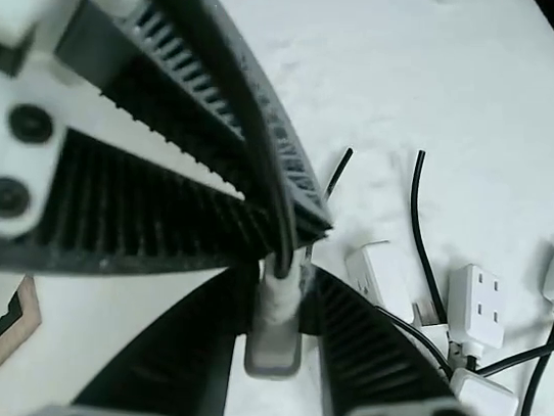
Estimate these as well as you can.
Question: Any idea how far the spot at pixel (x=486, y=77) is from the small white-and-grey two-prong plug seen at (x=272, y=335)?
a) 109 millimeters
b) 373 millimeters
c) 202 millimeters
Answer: b) 373 millimeters

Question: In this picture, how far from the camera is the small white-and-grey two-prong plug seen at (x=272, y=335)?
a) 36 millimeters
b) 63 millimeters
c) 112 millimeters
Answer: c) 112 millimeters

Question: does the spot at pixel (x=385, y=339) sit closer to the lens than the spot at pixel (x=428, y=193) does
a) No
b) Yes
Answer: b) Yes

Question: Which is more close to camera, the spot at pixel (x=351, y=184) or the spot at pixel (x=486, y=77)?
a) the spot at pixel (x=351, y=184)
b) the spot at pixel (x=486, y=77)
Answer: a) the spot at pixel (x=351, y=184)

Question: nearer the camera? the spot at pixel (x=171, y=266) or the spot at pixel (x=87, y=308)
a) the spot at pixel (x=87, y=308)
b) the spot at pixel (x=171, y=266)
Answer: b) the spot at pixel (x=171, y=266)

